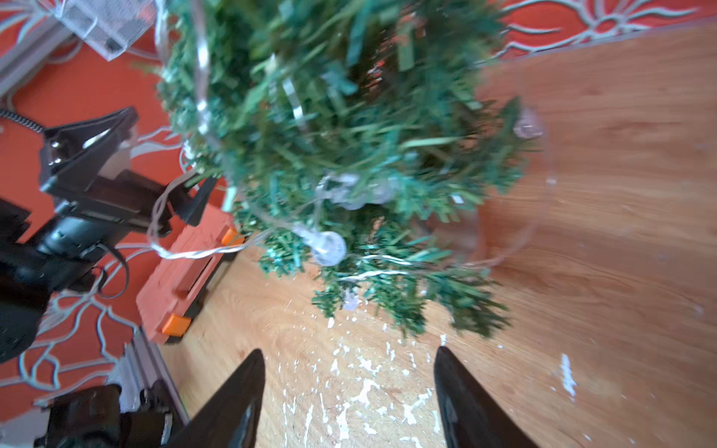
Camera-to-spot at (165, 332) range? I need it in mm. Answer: roughly 487mm
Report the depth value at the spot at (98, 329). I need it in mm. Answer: roughly 577mm
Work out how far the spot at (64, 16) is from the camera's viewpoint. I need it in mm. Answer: roughly 444mm
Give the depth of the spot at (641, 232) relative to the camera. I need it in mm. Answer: roughly 233mm
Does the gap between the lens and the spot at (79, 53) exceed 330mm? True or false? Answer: true
